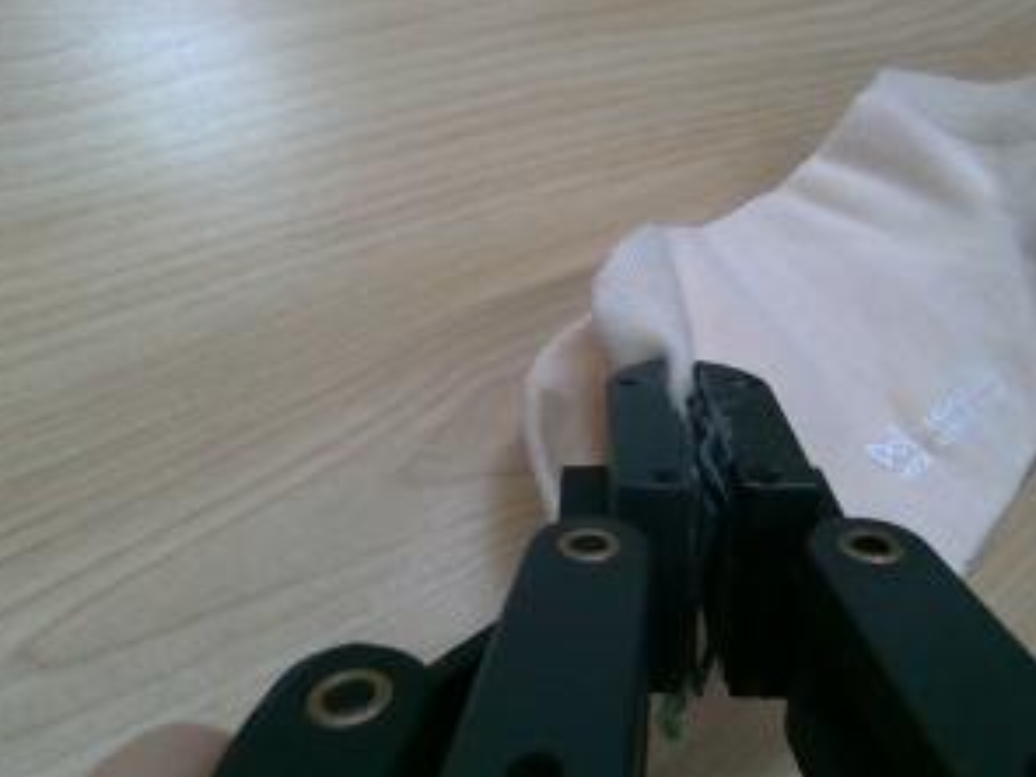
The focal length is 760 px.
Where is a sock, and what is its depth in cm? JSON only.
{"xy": [946, 285], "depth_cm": 17.0}
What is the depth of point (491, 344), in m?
0.153
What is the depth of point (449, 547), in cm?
12.8
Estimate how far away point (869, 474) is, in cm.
13.5
